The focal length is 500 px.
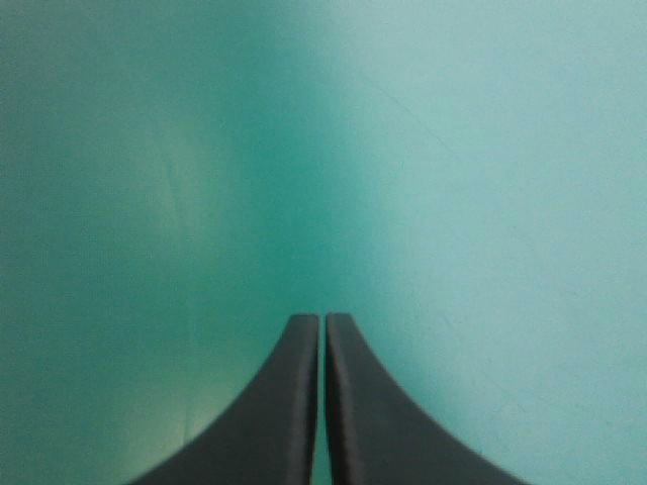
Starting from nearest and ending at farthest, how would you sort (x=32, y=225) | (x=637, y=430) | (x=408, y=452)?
(x=408, y=452), (x=637, y=430), (x=32, y=225)

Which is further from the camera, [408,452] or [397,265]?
[397,265]

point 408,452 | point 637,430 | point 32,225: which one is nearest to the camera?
point 408,452

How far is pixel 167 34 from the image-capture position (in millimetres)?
508

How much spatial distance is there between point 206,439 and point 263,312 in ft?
1.10

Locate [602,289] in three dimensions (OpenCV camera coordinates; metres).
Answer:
(0.203, 0.052, 0.363)

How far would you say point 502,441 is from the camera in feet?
1.13

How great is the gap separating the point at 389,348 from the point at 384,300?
36mm

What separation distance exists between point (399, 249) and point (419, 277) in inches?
1.07

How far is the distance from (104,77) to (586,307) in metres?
0.48

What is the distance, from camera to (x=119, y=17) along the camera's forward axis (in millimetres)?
526

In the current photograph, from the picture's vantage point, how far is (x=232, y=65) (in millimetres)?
483

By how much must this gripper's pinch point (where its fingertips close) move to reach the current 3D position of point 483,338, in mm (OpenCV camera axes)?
(118, 57, 246)

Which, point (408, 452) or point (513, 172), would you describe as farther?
point (513, 172)

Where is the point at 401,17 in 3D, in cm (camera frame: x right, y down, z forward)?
(7.6, -18.6, 46.6)

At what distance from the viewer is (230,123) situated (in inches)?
18.24

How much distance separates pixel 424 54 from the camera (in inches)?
17.74

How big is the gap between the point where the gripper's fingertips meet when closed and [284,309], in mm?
284

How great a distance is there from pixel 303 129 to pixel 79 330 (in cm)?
25.6

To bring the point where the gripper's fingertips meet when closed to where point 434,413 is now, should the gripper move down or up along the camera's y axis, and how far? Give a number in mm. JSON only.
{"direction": "down", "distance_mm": 108}

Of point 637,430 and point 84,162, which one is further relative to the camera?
point 84,162

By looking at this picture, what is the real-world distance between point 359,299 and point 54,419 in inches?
10.25

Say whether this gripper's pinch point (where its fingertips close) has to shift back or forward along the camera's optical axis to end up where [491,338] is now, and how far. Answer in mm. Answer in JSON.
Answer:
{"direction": "forward", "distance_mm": 245}

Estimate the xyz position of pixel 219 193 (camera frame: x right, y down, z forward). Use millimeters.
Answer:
(-88, -21, 443)

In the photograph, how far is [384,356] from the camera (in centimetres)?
37.5

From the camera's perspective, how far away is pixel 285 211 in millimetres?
427

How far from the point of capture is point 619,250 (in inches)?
14.54
